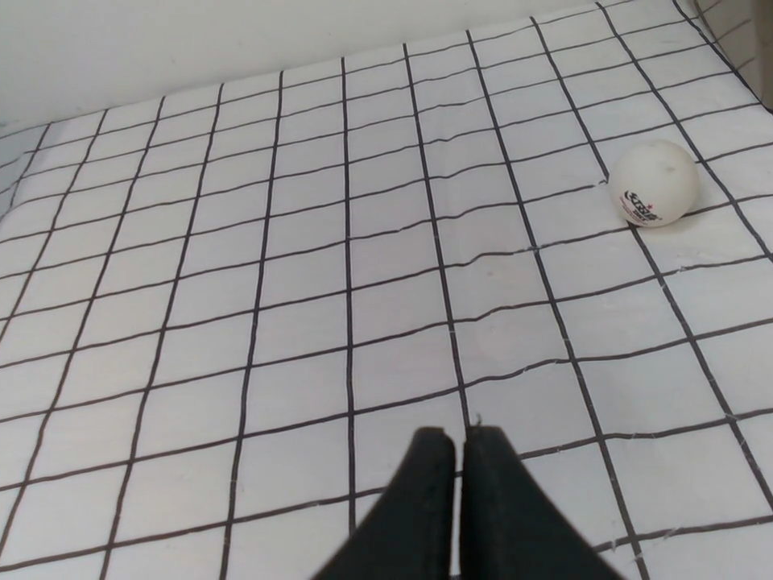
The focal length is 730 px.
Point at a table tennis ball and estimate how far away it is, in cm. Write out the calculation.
Position in the image: (651, 182)
Opposite edges: (615, 200), (695, 165)
Apparent span = √((695 − 615)² + (200 − 165)²) = 87 px
Actual span ≈ 3.7 cm
Distance from the camera = focal length × actual span / apparent span = 730 × 3.7 / 87 = 31.0 cm
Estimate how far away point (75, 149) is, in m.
0.516
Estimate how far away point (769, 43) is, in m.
0.358
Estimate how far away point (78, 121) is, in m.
0.549
